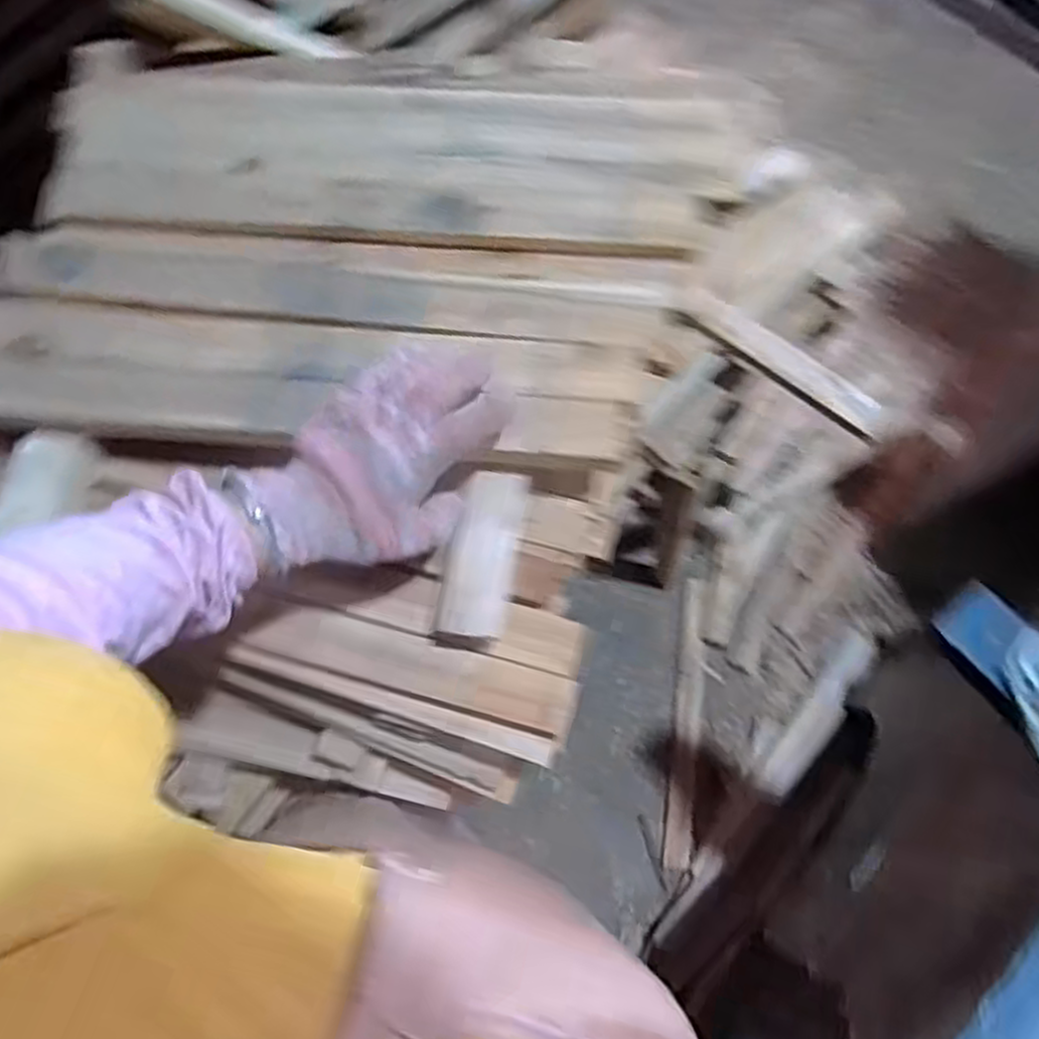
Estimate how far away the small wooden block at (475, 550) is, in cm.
57.7
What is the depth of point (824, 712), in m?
1.313
